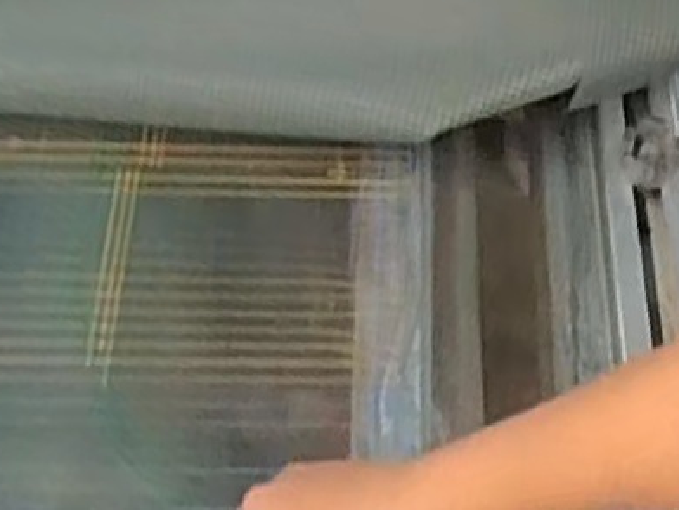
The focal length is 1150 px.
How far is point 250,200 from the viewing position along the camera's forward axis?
694mm

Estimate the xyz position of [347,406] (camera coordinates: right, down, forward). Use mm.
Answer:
(5, 82, 624)

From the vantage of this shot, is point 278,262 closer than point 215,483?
No

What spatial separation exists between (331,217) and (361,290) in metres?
0.052

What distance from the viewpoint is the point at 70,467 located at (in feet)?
2.003

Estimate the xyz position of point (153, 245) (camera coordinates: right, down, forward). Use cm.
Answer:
(-10.6, -0.5, 67.7)

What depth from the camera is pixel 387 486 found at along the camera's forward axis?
1.561 feet

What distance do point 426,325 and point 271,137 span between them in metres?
0.150

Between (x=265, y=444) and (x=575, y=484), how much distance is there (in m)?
0.224

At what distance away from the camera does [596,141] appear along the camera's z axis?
2.234ft

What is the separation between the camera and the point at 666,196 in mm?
662

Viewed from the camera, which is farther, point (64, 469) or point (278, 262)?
point (278, 262)

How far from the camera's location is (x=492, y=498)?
44.8 centimetres

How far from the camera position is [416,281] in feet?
2.185

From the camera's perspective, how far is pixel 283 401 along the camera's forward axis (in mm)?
628

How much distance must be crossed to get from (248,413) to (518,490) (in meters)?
0.216

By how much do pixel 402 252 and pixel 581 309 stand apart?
4.34 inches

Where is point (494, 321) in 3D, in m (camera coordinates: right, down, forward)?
(0.212, 0.091, 1.556)

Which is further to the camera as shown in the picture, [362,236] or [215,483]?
[362,236]

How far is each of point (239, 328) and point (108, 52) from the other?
179mm

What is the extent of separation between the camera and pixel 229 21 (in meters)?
0.699
